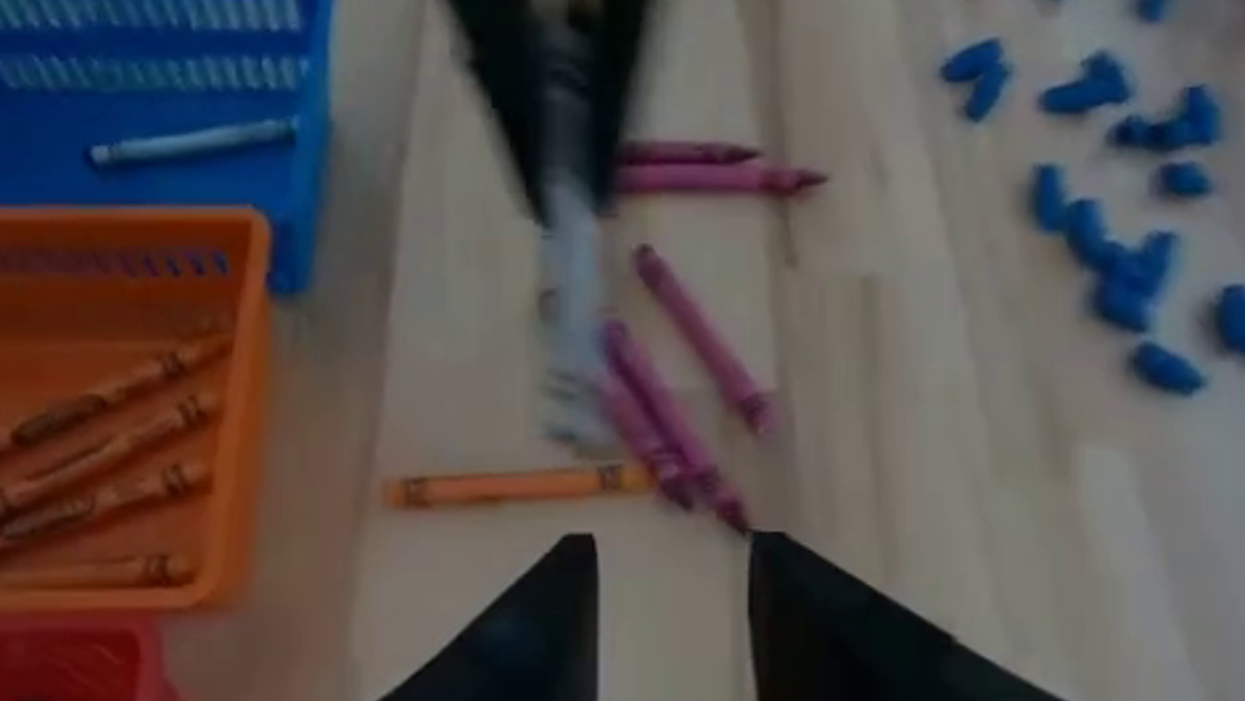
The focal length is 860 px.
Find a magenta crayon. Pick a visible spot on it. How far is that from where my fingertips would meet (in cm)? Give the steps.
Where the fingertips would meet: at (670, 564), depth ≈ 10.9 cm
Magenta crayon: at (738, 387), depth ≈ 28.8 cm
Ahead = object depth - fingertip depth = 28.8 - 10.9 = 17.9 cm
Right of the fingertips ≈ 4.0 cm
Down from the fingertips ≈ -2.9 cm
Straight-line distance = √(ahead² + right² + down²) = √(17.9² + 4.0² + (-2.9)²) = 18.6 cm
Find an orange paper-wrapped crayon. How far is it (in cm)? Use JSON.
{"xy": [120, 445], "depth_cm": 26.4}
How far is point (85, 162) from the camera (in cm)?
31.9
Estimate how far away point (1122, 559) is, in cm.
27.1
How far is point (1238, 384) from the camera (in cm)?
30.0
